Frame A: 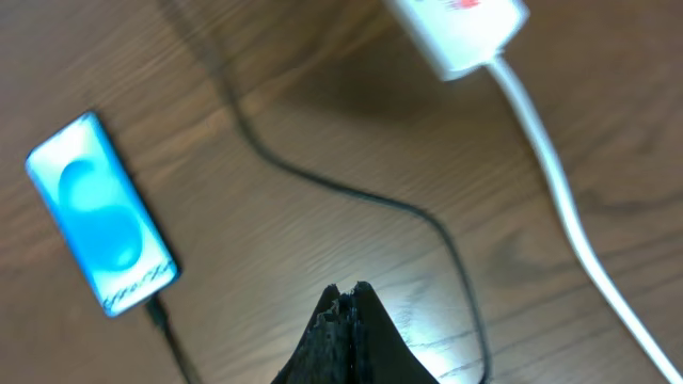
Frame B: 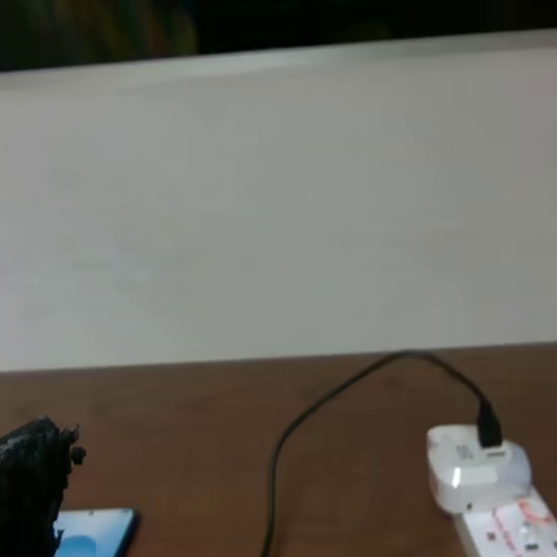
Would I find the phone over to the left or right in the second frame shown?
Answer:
Left.
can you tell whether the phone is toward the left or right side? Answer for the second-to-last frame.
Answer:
Left.
